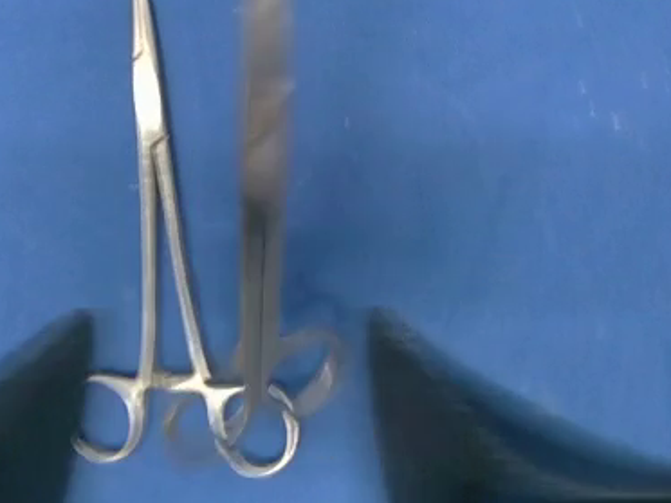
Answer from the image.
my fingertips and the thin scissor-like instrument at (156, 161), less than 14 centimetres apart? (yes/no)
Yes
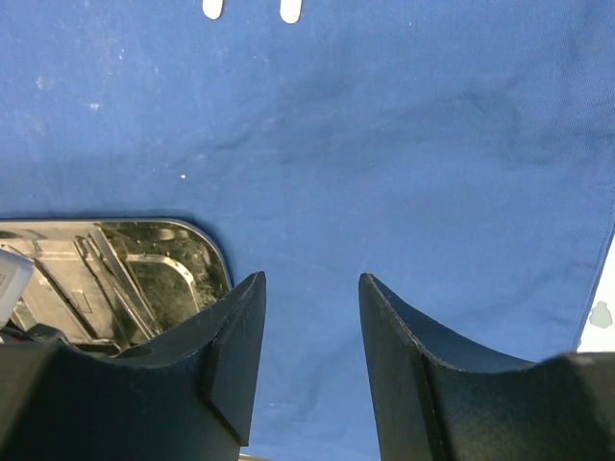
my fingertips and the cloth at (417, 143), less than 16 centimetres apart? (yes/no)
Yes
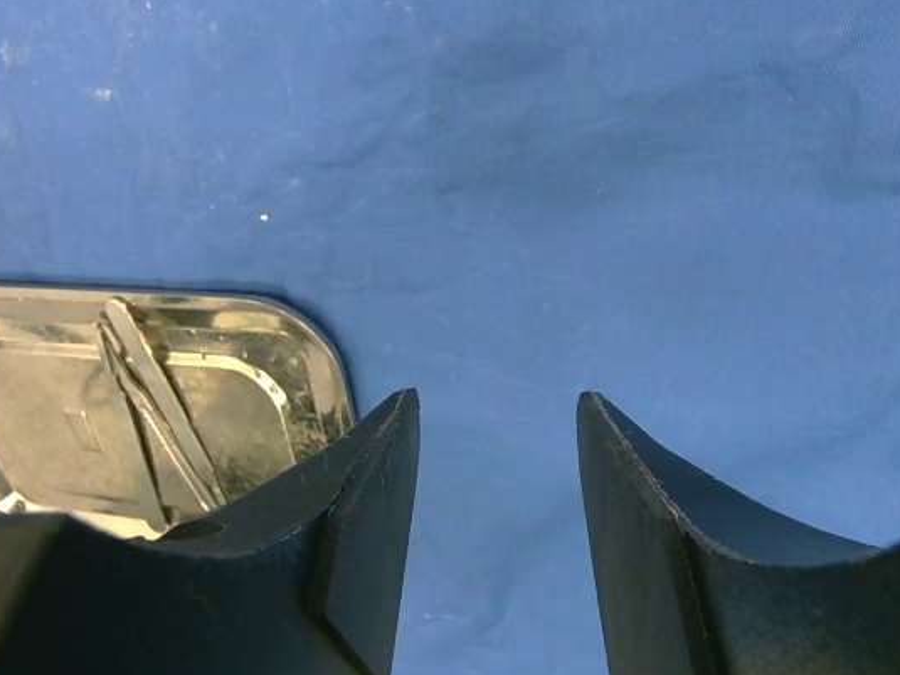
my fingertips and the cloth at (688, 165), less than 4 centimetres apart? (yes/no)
No
